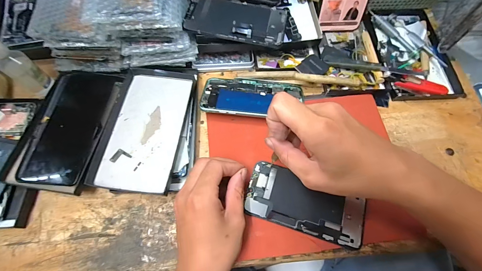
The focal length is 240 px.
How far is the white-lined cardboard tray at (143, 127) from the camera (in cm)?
32.8
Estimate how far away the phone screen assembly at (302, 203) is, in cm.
30.3
